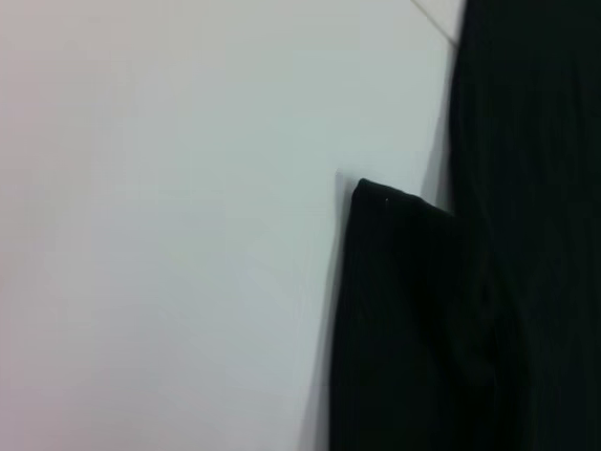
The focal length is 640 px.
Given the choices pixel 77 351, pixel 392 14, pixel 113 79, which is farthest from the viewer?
pixel 392 14

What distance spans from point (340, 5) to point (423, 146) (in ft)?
0.257

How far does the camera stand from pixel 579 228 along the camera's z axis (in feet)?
1.310

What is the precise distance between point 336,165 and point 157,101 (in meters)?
0.083

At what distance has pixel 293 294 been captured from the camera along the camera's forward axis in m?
0.223

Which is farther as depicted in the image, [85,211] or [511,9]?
[511,9]

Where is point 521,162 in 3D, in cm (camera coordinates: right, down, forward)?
(13.0, -3.7, 38.2)

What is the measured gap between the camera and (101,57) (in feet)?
0.670

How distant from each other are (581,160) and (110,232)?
1.141 feet

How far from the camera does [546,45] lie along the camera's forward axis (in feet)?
1.512

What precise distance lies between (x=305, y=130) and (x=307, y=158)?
0.043 ft

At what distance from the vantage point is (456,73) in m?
0.369

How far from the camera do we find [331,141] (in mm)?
270

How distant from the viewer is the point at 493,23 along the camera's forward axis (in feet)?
1.372

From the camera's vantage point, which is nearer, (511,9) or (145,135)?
(145,135)

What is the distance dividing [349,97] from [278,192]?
0.252 feet

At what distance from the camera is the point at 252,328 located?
20.6cm

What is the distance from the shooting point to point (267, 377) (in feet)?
0.666

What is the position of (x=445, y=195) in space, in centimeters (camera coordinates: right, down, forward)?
(7.1, -1.5, 31.5)

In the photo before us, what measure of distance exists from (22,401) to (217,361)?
0.058 m

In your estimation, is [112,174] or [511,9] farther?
[511,9]

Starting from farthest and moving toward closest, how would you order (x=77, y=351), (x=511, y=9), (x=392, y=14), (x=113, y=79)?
(x=511, y=9) > (x=392, y=14) > (x=113, y=79) > (x=77, y=351)

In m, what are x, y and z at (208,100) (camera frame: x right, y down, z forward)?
(-0.033, -0.045, 0.230)
